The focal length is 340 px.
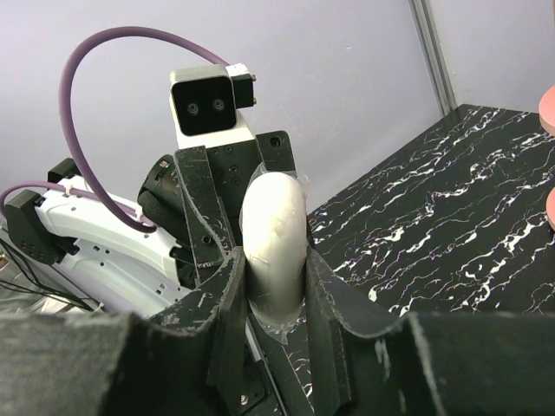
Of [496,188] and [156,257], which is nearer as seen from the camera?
[156,257]

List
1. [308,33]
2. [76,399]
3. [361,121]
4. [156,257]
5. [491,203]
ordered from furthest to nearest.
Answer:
[361,121]
[308,33]
[491,203]
[156,257]
[76,399]

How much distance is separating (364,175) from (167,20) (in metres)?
0.550

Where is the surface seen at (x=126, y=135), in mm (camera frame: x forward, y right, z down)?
(694, -318, -156)

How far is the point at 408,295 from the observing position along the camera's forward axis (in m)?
0.538

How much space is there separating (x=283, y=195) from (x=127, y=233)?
297mm

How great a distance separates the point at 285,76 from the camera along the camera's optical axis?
29.49 inches

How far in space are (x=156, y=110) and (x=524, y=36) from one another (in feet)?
2.385

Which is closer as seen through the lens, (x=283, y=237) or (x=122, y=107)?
(x=283, y=237)

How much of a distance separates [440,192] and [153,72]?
0.618m

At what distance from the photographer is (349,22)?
29.39 inches

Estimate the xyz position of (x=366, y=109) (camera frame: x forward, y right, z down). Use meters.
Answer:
(0.843, 0.213, -0.254)

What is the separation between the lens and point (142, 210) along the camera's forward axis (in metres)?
0.311

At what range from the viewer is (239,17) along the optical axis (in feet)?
2.217

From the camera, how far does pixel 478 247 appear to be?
539 millimetres

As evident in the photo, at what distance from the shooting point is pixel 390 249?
2.060ft

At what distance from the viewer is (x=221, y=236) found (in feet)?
0.591

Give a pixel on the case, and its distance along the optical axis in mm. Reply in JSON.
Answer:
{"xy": [275, 225], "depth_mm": 117}
